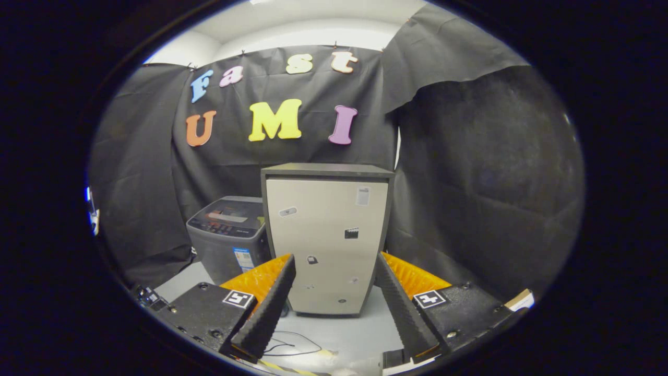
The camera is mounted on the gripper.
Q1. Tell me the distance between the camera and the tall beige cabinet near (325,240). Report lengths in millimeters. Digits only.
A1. 511

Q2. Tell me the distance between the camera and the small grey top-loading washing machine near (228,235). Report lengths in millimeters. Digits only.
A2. 468

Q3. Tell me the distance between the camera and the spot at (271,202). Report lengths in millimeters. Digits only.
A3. 469

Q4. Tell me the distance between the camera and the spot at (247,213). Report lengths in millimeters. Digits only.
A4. 650

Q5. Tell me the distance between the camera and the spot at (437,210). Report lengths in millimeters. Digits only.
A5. 671

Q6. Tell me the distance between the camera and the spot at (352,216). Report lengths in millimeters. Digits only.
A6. 495

